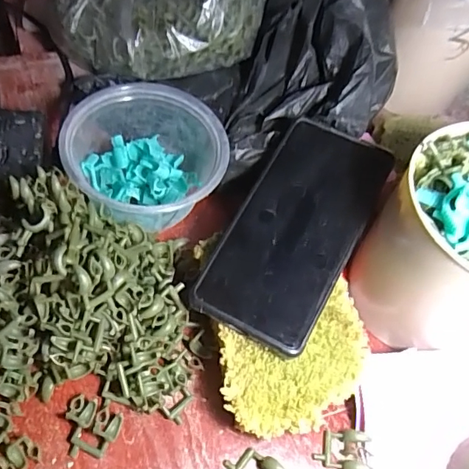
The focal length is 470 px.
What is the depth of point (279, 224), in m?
0.307
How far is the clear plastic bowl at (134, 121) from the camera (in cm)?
34.9
